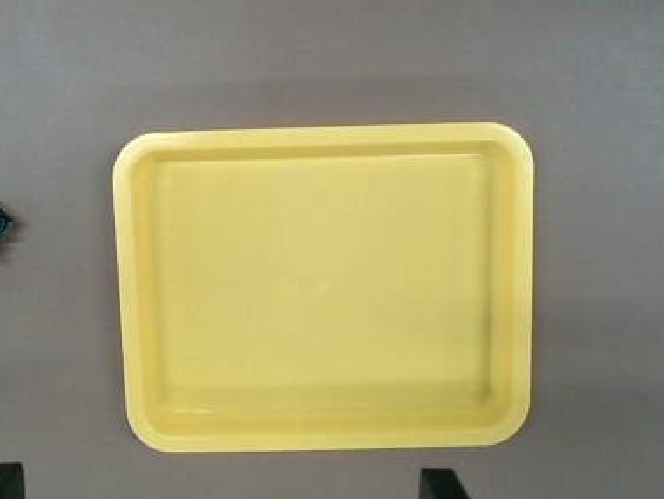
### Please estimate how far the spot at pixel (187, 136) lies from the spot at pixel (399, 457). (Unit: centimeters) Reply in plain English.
Estimated: 33.0 centimeters.

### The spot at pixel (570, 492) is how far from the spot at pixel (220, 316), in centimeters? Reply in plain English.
It comes to 34.5 centimeters.

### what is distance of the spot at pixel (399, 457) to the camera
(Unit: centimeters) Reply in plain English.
Somewhere near 60.0 centimeters.

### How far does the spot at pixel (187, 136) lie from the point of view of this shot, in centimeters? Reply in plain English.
The depth is 52.7 centimeters.

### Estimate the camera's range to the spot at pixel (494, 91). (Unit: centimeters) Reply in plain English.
It's 56.2 centimeters away.

